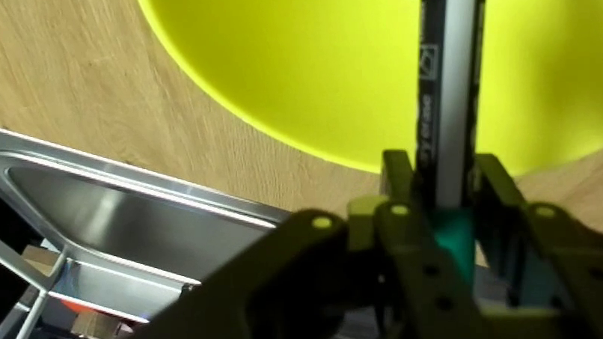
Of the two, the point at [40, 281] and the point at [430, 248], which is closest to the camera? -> the point at [430, 248]
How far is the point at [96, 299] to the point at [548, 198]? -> about 925 mm
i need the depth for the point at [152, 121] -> about 437 mm
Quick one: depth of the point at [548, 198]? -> about 370 mm
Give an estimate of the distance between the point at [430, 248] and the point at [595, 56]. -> about 114 mm
